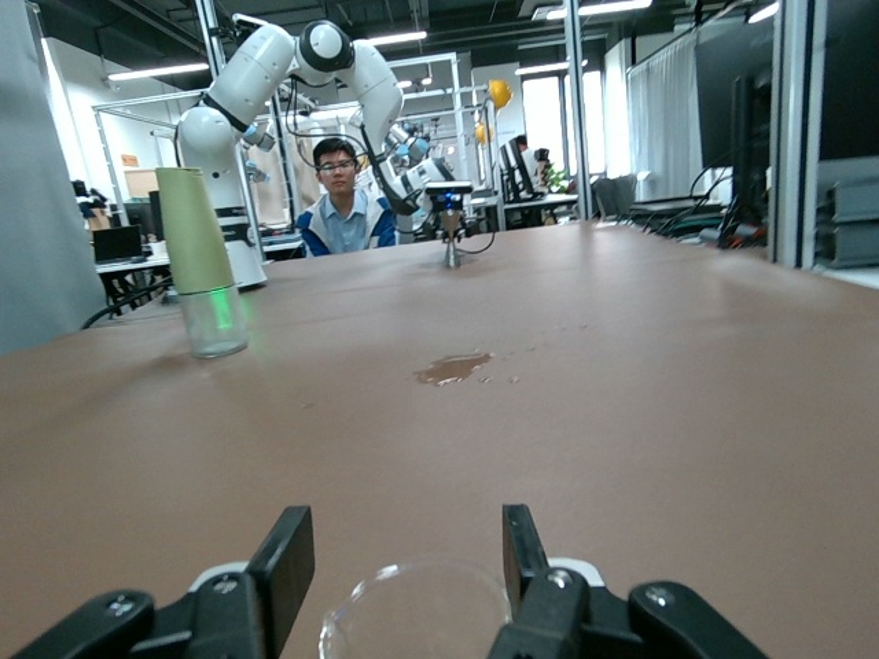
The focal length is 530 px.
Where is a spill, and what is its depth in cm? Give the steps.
Pixel: (444, 371)
Opposite edges: (417, 377), (487, 361)
Span in pixels = sqrt((487 - 417)**2 + (377 - 361)**2) = 72 px
True span ~ 7.1 cm
Distance = focal length * true span / span in pixels = 530 * 7.1 / 72 = 52.3 cm
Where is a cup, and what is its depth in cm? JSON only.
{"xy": [426, 607], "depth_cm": 22.3}
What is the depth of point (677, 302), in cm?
64.6
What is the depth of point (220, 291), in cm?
66.2
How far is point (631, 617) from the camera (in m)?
0.105
